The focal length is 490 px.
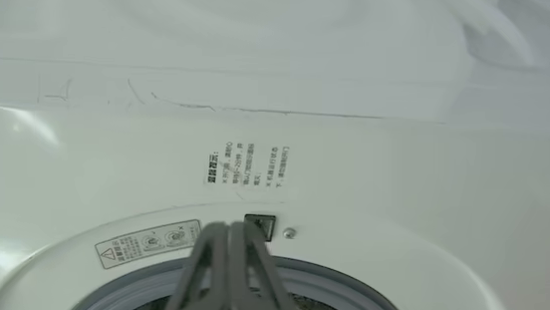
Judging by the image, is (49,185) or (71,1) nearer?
(49,185)

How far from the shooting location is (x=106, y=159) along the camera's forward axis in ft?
0.933

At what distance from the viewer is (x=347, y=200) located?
31.6 centimetres

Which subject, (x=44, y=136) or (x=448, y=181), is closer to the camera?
(x=44, y=136)

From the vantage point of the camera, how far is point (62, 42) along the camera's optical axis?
32.8 centimetres

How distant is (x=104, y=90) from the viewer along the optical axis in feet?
0.911

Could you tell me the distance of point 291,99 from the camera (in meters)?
0.295

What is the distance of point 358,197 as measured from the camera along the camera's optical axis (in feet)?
1.037

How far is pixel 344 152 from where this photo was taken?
0.976 feet

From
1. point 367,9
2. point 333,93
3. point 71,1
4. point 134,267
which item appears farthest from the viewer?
point 367,9

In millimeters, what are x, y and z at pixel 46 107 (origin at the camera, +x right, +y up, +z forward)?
(-127, 27, 265)

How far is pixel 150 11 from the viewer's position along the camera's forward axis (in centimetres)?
40.8

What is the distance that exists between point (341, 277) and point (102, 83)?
0.229 meters

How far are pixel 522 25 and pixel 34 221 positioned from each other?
1.562ft

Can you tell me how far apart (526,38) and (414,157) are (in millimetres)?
243

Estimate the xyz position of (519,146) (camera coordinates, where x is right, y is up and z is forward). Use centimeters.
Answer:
(14.5, 0.5, 30.9)

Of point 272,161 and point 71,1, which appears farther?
point 71,1

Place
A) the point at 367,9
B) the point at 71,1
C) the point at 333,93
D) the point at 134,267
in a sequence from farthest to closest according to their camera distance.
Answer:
1. the point at 367,9
2. the point at 71,1
3. the point at 134,267
4. the point at 333,93

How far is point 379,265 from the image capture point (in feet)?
1.248

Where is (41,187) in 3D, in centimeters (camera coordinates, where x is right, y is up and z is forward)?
(-14.5, -2.0, 29.0)

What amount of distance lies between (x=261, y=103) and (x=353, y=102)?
5.7 centimetres

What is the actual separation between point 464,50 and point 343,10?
4.60 inches

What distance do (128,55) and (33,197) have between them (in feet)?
0.366
